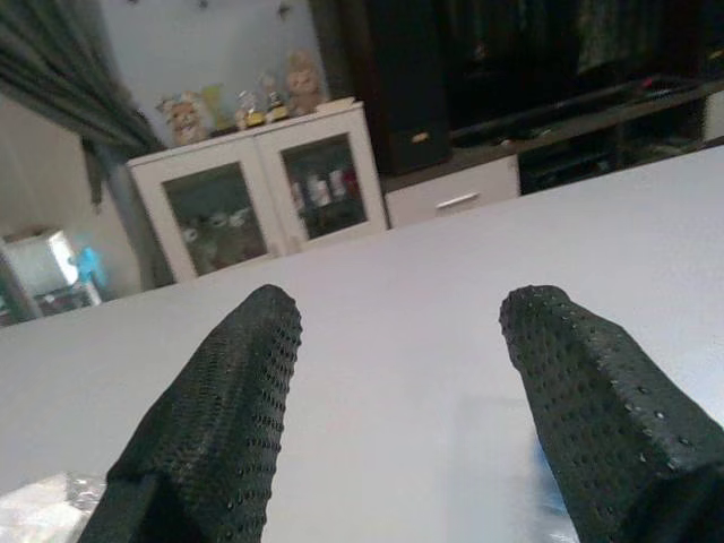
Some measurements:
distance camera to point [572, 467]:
2.9 inches.
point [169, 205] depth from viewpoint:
42.7 inches.
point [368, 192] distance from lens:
48.2 inches.
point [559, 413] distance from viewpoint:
3.1 inches.
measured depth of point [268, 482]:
3.1 inches.
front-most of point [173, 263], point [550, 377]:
Point [550, 377].
